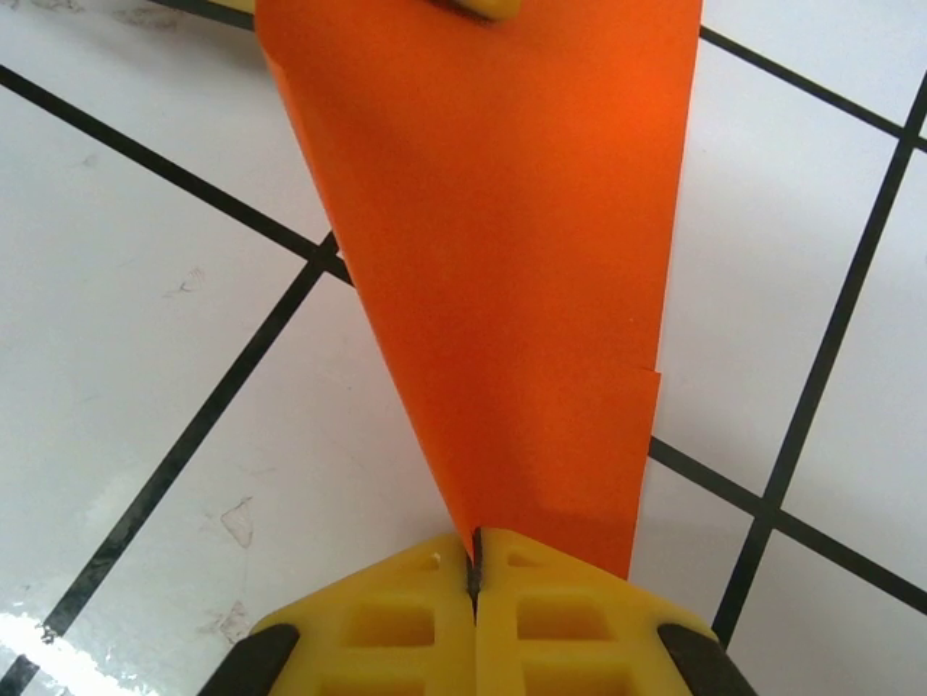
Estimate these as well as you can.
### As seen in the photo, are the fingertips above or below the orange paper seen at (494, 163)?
below

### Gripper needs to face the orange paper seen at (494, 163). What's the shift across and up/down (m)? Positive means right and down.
+0.004, -0.057

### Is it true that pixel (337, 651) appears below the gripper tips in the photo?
yes

